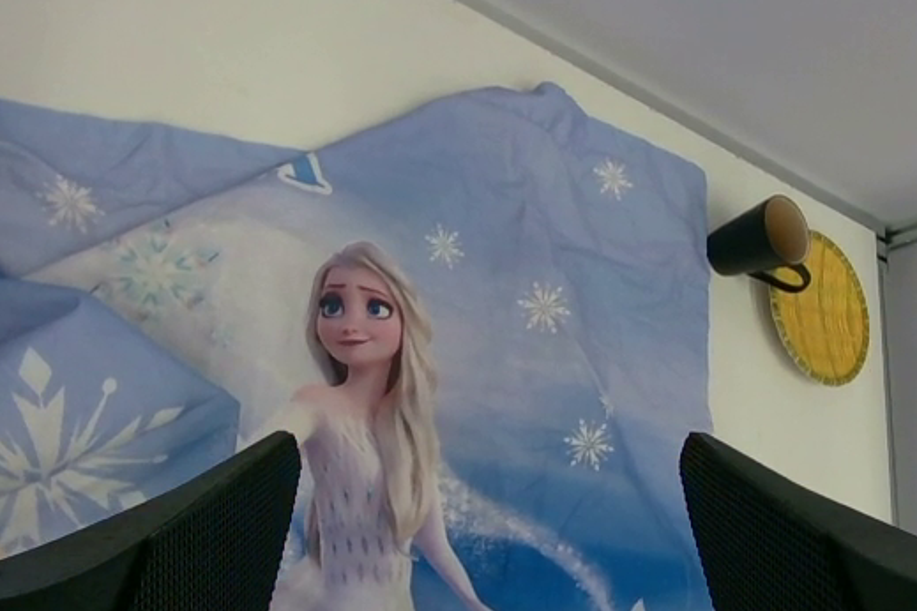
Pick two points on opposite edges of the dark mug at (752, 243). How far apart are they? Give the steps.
Physical size ~ 9.6 cm
Opposite edges: (707, 243), (810, 243)
Size in pixels = 810 - 707 = 103 px
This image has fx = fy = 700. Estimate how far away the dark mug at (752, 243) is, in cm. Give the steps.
Distance = focal length * physical size / size in pixels = 700 * 9.6 / 103 = 65.2 cm
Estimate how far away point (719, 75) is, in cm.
68.3
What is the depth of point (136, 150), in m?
0.423
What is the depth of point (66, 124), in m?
0.404
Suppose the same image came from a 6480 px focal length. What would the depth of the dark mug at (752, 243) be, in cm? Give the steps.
Distance = focal length * physical size / size in pixels = 6480 * 9.6 / 103 = 604.0 cm
